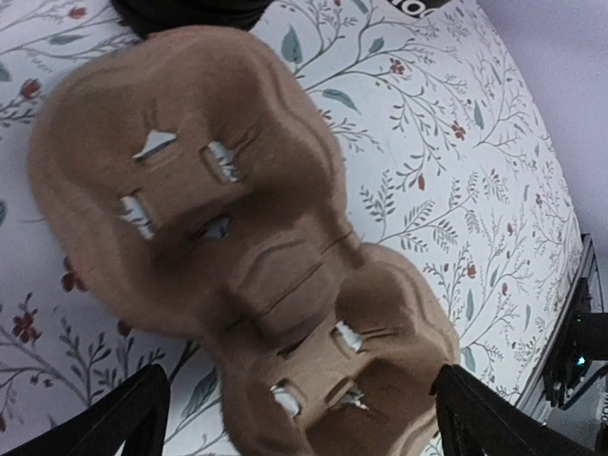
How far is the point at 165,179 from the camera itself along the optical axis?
134 millimetres

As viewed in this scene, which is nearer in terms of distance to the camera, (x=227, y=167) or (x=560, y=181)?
(x=227, y=167)

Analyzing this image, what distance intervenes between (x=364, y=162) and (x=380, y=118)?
1.52 inches

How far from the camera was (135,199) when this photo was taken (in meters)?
0.127

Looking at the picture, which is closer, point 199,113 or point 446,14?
point 199,113

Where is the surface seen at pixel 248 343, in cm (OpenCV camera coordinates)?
(-1.7, 4.0, 10.1)

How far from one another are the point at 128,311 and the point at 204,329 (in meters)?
0.024

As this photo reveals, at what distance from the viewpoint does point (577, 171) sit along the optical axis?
395 mm

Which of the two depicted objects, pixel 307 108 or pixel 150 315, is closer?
pixel 150 315

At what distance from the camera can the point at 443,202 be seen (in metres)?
0.215

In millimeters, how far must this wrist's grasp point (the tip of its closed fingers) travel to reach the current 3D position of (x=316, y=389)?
65

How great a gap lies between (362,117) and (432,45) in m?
0.145

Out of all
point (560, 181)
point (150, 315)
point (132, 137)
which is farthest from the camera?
point (560, 181)

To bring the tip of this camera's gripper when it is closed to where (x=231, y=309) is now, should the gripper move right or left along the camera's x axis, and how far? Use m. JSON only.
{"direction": "left", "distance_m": 0.023}

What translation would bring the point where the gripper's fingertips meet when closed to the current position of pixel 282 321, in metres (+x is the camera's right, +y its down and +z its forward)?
(-0.006, -0.020, 0.009)

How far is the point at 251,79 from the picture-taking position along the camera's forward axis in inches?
4.66

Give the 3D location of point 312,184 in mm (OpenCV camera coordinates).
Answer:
(4, -15, 126)

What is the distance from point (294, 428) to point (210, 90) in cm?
14.3

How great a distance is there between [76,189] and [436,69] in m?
0.280

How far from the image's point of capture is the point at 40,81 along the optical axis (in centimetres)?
11.1

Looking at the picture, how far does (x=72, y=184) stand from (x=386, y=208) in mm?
161

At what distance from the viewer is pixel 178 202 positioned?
135 mm

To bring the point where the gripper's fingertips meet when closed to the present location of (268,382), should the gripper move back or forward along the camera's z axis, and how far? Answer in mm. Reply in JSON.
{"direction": "forward", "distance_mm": 44}

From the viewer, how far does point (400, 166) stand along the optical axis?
20.1cm

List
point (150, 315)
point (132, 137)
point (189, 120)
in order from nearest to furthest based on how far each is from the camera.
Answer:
point (150, 315) < point (132, 137) < point (189, 120)

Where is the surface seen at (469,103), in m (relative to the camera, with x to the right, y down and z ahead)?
(0.158, -0.113, 0.262)

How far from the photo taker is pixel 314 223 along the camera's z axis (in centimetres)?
12.1
